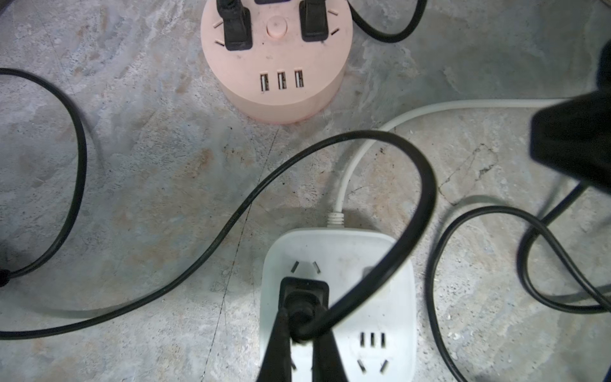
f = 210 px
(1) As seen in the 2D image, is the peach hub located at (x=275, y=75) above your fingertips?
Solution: Yes.
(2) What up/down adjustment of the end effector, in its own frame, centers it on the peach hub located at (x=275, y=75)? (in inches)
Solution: Up 3.6 in.
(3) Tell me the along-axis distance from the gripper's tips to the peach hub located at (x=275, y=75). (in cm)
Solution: ~10.2 cm.
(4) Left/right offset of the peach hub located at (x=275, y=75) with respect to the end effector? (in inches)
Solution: Left 0.7 in.
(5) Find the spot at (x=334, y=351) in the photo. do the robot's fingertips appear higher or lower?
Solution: Higher.
